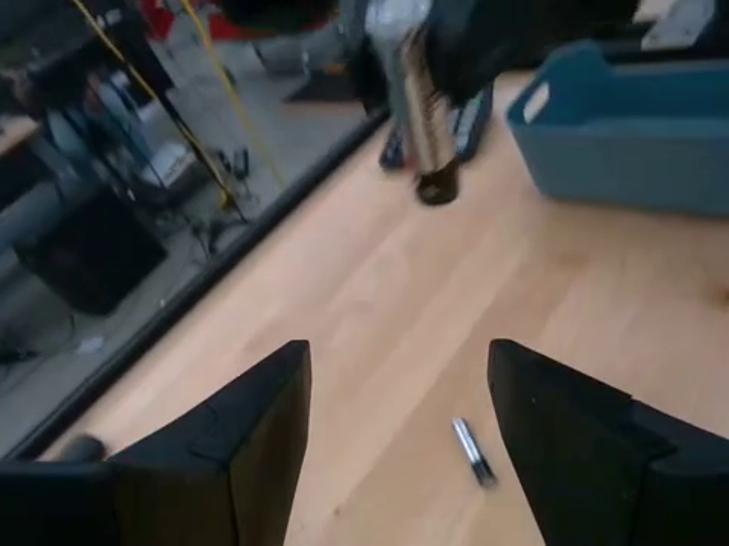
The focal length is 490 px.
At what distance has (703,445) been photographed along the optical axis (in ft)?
0.200

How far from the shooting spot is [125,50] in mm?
2646

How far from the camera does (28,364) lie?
227.0 centimetres

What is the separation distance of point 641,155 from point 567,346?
0.141 metres

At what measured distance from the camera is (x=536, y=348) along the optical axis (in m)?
0.339

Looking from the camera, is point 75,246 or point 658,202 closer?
point 658,202

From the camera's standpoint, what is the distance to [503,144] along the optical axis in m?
0.537

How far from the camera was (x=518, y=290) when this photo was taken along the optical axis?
0.382m

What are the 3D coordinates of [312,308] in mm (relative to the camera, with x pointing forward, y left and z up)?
(460, 49, -34)

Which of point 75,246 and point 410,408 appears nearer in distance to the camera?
point 410,408

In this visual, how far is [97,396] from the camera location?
481 millimetres

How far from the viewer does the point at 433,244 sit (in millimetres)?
460

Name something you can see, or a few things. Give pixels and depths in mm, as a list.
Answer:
- silvery battery (473, 452): 301 mm

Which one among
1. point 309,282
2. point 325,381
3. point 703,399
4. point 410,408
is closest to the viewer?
point 703,399

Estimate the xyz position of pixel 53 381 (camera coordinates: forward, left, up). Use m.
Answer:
(2.074, 1.344, -0.470)

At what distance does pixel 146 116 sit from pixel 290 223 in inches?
136.26

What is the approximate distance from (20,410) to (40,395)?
0.314 ft

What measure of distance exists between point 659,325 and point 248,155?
321.6 cm
